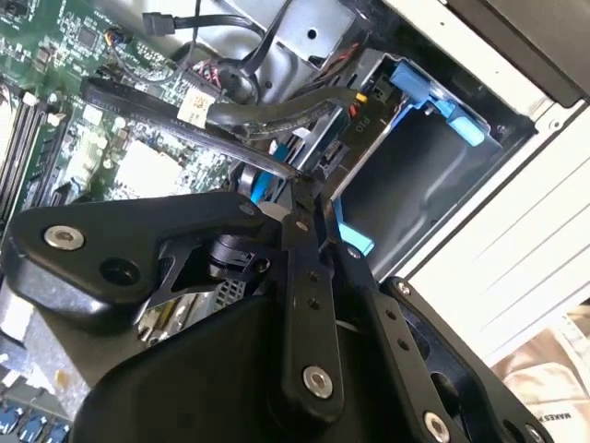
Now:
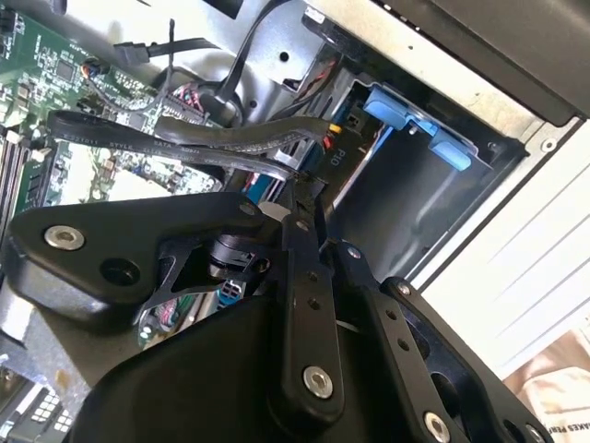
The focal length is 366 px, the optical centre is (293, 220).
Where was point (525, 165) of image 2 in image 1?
[534, 142]
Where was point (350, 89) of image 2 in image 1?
[381, 62]
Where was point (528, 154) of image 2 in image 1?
[537, 132]
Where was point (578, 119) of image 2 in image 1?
[584, 102]
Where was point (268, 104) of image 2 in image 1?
[283, 86]
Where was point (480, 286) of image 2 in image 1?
[470, 278]
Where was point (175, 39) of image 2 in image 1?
[201, 13]
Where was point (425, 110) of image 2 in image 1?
[446, 87]
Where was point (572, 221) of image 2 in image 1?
[560, 219]
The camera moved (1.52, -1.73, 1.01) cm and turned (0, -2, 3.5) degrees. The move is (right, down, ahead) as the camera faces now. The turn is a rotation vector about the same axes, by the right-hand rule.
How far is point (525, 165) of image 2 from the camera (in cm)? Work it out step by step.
Match in image 1: (534, 142)
Lens distortion: small
Without the rotation = (534, 142) rotated by (0, 2, -3.5) degrees = (547, 125)
Shift in y = 125 - 165 = -40 px
Pixels from centre = 125 - 220 = -95 px
Depth = (focal length × move down - pixels from centre × move ahead) / shift = (366 × (-1.73) - (-95) × 1.01) / (-40) = (-633.18 - (-95.95)) / (-40) = -537.23 / (-40) = 13.4 cm
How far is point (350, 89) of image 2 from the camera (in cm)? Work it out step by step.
Match in image 1: (381, 62)
Lens distortion: small
Without the rotation = (381, 62) rotated by (0, 2, -3.5) degrees = (385, 55)
Shift in x = 385 - 350 = 35 px
Pixels from centre = 385 - 293 = 92 px
Depth = (focal length × move right - pixels from centre × move ahead) / shift = (366 × 1.52 - 92 × 1.01) / 35 = (556.32 - 92.92) / 35 = 463.4 / 35 = 13.2 cm
